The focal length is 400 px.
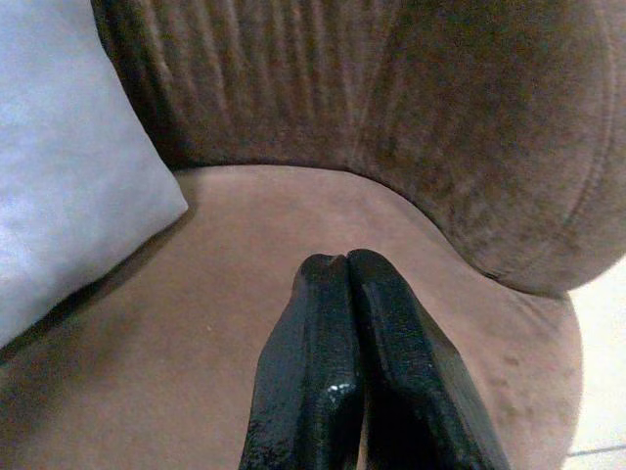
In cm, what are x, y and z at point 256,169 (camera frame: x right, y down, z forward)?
(-8.3, -9.0, 58.0)

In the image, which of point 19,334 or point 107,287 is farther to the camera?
point 107,287

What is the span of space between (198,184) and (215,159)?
51mm

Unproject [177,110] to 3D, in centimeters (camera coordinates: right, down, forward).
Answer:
(-17.9, -15.9, 52.0)

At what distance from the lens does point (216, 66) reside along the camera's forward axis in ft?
1.631

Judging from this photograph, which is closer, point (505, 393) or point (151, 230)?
point (505, 393)

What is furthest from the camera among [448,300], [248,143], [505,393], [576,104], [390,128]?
[248,143]

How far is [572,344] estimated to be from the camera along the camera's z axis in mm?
419

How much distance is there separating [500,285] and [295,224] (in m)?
0.247

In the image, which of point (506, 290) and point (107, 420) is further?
point (506, 290)

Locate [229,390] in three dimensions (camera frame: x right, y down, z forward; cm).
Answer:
(-7.5, 14.2, 35.5)

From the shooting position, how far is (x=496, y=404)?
360 mm

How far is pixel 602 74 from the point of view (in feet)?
1.031

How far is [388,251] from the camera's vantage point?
0.467m

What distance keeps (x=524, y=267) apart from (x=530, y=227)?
54 millimetres

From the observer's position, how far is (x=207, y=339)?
0.385 meters

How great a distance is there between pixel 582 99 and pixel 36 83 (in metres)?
0.449

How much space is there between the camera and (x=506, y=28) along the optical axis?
0.355 metres

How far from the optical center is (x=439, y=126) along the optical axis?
0.431m

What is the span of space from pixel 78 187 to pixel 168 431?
23.0cm

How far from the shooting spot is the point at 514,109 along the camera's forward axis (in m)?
0.358

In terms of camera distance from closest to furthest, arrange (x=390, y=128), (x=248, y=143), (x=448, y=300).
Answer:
(x=448, y=300)
(x=390, y=128)
(x=248, y=143)

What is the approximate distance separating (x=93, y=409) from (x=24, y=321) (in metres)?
0.106
